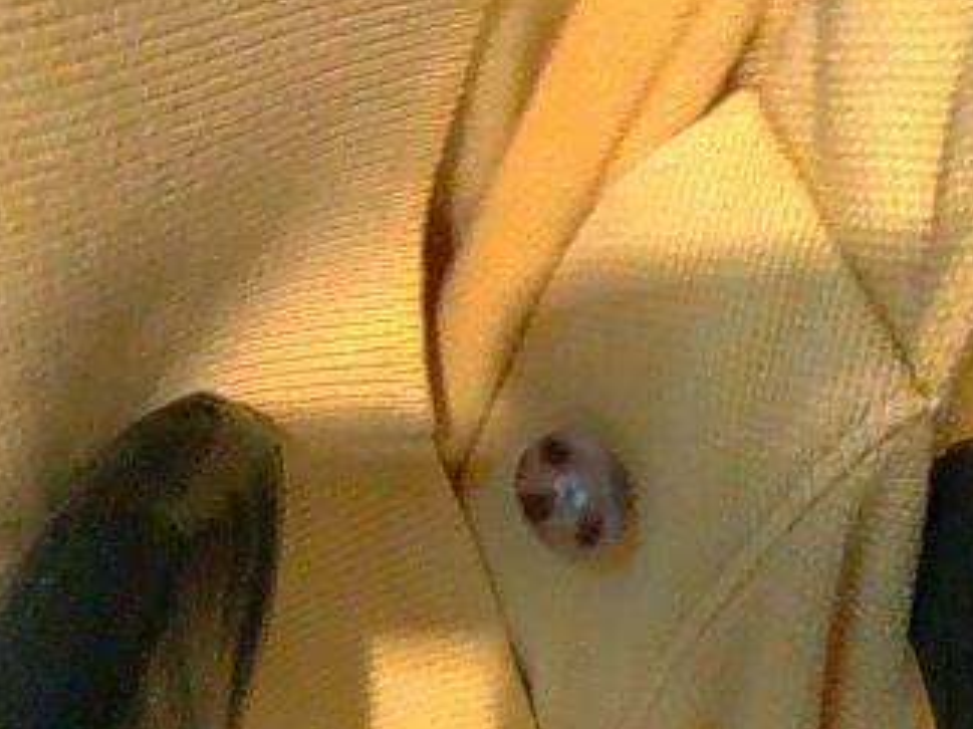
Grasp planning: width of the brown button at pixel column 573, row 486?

1.0 cm

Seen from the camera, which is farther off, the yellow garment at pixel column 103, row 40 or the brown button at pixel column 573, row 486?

The brown button

